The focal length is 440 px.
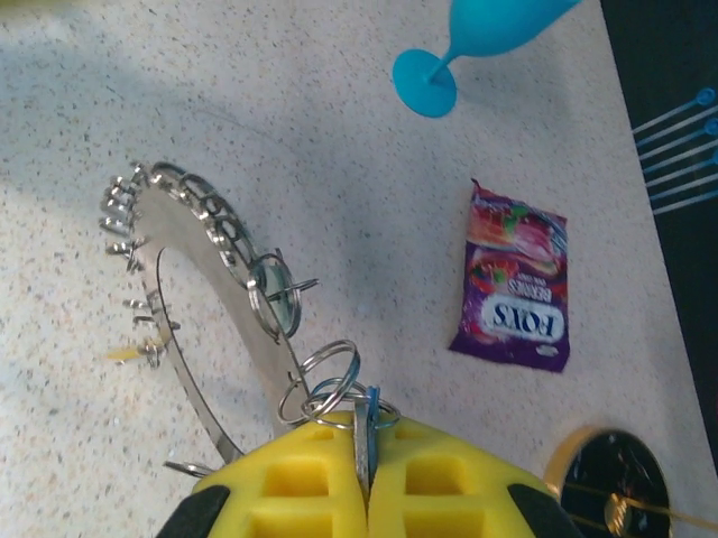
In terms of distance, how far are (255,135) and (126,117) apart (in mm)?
95

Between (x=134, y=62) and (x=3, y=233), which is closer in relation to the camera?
(x=3, y=233)

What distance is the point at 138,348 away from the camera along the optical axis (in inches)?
11.64

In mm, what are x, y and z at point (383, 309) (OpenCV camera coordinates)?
(19, 31, 375)

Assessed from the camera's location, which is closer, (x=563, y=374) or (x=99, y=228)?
(x=99, y=228)

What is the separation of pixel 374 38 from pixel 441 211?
183 mm

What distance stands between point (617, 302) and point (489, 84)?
0.929 feet

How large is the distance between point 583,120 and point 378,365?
40.9 centimetres

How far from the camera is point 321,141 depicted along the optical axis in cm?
38.3

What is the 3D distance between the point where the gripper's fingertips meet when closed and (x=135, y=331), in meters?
0.256

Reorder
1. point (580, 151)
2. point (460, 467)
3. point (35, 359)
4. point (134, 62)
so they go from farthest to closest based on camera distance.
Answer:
point (580, 151) → point (134, 62) → point (35, 359) → point (460, 467)

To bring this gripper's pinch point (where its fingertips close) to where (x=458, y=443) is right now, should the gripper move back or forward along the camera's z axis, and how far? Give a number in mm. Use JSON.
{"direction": "back", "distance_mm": 18}

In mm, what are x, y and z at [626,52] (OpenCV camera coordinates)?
(352, -294, 576)

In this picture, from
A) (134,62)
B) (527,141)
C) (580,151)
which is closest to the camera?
(134,62)

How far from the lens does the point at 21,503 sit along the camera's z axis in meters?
0.255

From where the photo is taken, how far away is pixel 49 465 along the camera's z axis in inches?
10.38

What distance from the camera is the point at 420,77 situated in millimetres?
436

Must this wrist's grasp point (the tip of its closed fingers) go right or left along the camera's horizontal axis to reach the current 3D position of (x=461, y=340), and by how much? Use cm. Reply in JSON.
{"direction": "right", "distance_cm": 8.8}

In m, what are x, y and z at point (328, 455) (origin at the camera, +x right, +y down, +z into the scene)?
(-0.005, 0.030, 0.072)

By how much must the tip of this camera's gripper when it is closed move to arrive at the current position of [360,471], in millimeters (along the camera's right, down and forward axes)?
(-1, -4, -25)

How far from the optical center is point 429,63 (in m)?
0.445

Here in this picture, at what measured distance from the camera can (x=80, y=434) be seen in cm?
27.3

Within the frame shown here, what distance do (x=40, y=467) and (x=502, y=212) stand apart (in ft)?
1.308

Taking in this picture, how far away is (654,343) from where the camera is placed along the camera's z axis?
1.658 ft

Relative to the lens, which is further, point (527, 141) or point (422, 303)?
point (527, 141)

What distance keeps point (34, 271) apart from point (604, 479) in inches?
19.58

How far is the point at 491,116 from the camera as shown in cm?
47.2
